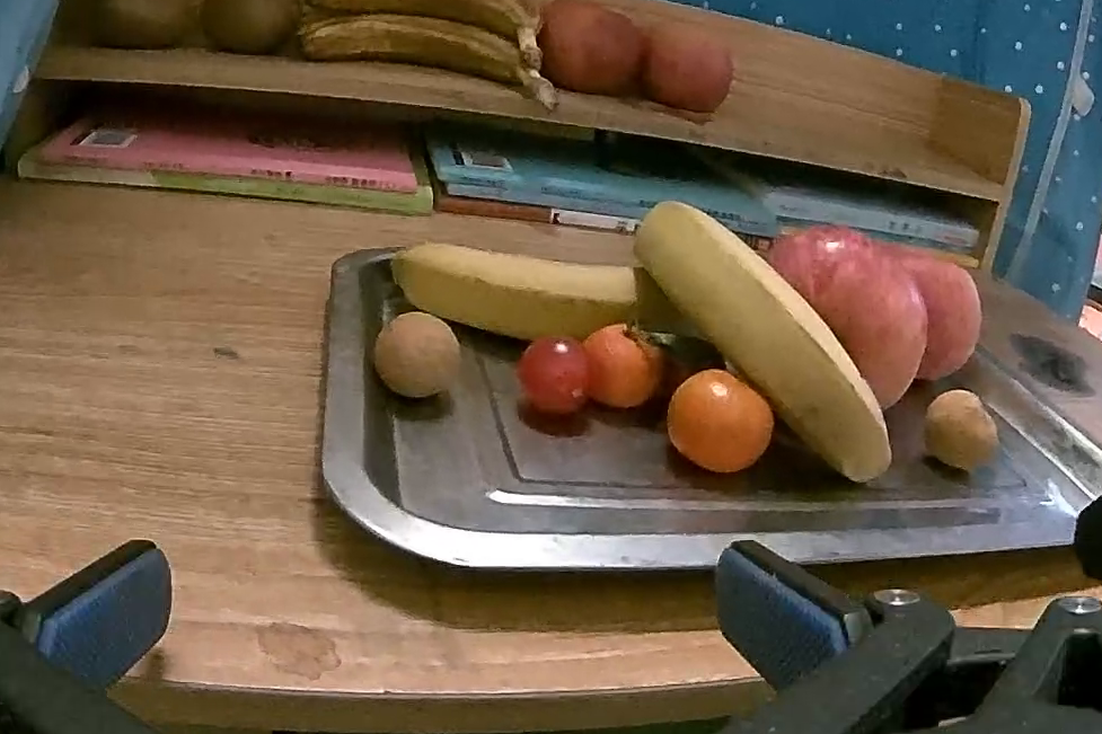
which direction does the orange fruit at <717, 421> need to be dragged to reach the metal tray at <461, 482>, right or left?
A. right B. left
B

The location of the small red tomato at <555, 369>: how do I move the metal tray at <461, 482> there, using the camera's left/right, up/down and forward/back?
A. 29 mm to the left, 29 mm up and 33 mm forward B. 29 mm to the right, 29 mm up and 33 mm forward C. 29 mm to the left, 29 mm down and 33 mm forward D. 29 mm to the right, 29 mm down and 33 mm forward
B

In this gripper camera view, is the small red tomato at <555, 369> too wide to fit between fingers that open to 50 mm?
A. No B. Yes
A

